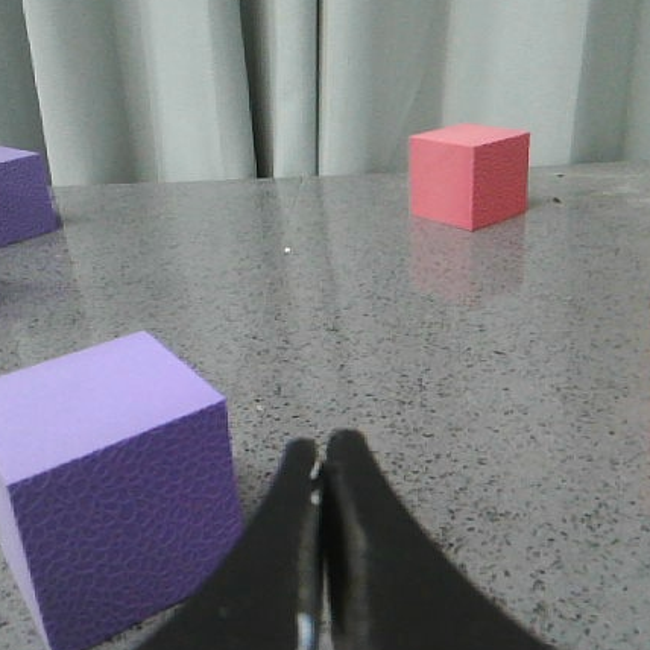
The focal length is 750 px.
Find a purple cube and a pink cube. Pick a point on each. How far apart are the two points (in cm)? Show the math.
Purple cube: at (102, 448), depth ≈ 19.7 cm
Pink cube: at (470, 169), depth ≈ 50.9 cm
Difference in the image plane ≈ 20.1 cm
Depth difference = 50.9 - 19.7 = 31.2 cm
Total distance = √(difference in the image plane² + depth difference²) = √(20.1² + 31.2²) = 37.1 cm
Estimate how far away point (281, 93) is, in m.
0.675
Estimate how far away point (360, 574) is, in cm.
7.7
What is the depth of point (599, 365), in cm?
34.4
